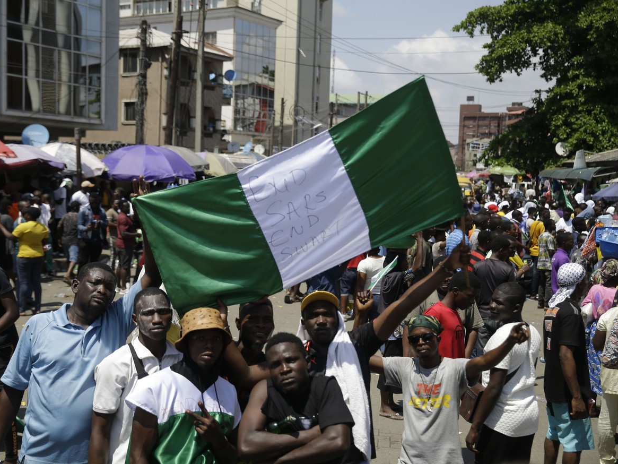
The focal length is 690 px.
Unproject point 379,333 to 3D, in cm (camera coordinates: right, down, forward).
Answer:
(38, 55, 379)

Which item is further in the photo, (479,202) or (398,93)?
(479,202)

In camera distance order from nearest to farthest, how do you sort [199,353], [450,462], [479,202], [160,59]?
[199,353]
[450,462]
[479,202]
[160,59]

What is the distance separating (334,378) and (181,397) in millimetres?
745

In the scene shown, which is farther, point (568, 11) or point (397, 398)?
point (568, 11)

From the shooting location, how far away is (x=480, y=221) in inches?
463

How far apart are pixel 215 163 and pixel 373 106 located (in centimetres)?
2120

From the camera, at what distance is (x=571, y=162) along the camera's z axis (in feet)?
88.3

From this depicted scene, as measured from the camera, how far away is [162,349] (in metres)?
3.61

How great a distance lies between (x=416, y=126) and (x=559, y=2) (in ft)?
86.3

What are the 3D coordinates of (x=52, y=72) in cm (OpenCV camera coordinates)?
(-1034, -641, 2778)

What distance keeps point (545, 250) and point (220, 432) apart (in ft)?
34.2

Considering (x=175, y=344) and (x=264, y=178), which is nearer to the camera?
(x=175, y=344)

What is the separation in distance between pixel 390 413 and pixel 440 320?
1.80 m

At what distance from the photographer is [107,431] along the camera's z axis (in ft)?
11.3

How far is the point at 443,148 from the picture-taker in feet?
13.8

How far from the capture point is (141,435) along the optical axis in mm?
3091

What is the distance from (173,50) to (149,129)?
20000mm

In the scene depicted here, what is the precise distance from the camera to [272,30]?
63.0 m

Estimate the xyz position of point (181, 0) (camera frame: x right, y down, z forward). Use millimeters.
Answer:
(-4434, -8011, 23985)

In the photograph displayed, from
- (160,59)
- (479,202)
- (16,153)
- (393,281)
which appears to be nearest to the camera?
(393,281)

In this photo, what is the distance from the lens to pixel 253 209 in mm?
4196

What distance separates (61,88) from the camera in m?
28.2
